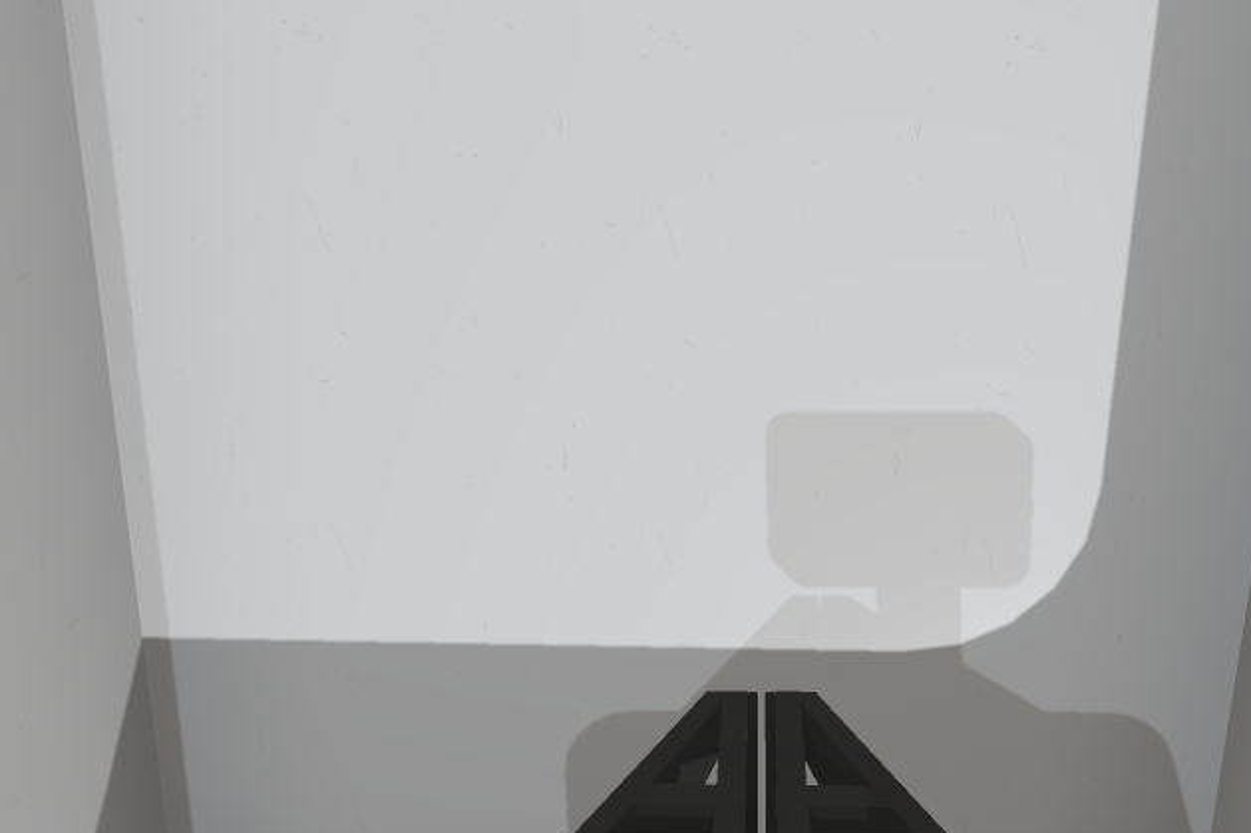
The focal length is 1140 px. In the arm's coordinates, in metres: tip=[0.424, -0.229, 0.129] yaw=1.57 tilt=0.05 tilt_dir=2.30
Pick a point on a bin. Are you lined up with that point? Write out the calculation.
Bin: at (714, 313)
Spot straight below the gripper: (739, 381)
Error right in the image ≈ -0.005 m
Error up in the image ≈ 0.013 m
Image right, in the arm's axes = (cos(yaw), sin(yaw)) = (cos(1.57), sin(1.57)) = (0.001, 1.000)
Image up, in the arm's axes = (-sin(yaw), cos(yaw)) = (-1.000, 0.001)
Move = error right × image right + error up × image up = -0.005 × (0.001, 1.000) + 0.013 × (-1.000, 0.001) = (-0.013, -0.005) m
New position = tip + move = (0.424, -0.229) + (-0.013, -0.005) = (0.411, -0.234) m
Length of the move = √((-0.013)² + (-0.005)²) = 0.014 m
Lined up (within 0.02 m)? 0.014 < 0.02, so yes
